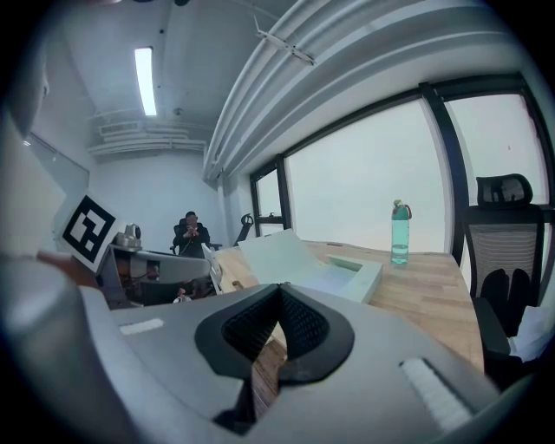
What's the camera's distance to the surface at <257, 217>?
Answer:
It's 245 cm away.
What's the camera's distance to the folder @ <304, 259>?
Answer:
It's 59 cm away.
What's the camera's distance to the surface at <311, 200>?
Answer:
It's 141 cm away.
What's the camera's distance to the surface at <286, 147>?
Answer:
It's 149 cm away.
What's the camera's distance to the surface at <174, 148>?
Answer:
It's 221 cm away.
